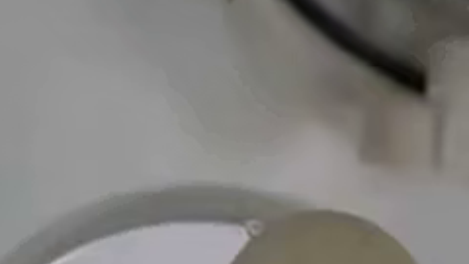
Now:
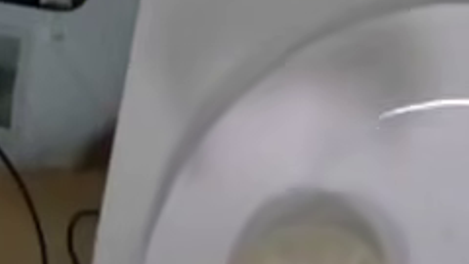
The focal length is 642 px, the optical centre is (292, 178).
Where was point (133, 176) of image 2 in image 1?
out of view
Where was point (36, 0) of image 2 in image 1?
out of view
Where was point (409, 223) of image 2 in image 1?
out of view
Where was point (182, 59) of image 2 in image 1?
out of view
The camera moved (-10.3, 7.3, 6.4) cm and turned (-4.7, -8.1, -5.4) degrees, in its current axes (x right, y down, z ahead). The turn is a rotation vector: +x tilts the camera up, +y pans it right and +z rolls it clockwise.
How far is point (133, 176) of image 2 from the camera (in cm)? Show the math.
Match in image 1: out of view, so can't triangulate
Depth by eye ≈ 33.7 cm
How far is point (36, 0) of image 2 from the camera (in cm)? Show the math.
Match in image 1: out of view, so can't triangulate
Depth by eye ≈ 86.6 cm
